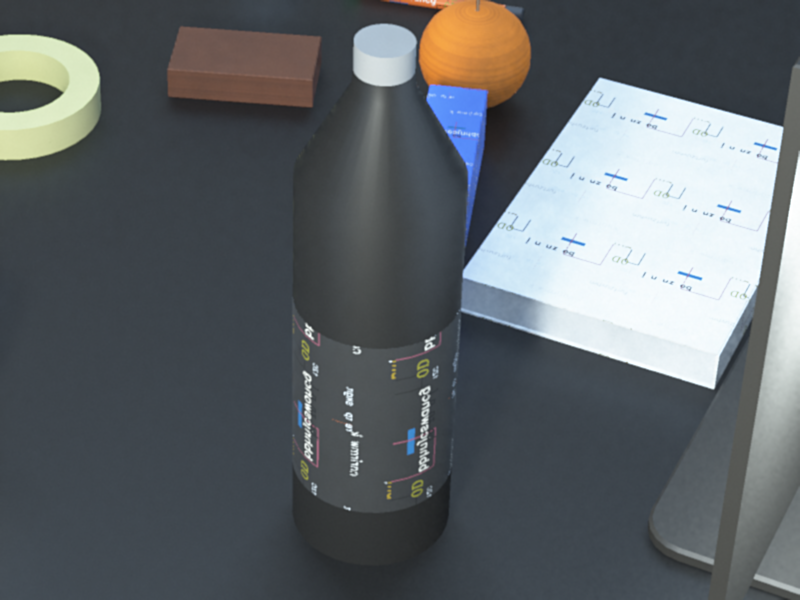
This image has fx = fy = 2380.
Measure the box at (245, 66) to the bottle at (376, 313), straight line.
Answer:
1.6 feet
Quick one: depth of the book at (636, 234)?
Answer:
4.9 feet
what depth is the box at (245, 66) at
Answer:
5.4 feet
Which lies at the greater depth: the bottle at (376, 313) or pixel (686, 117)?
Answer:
pixel (686, 117)
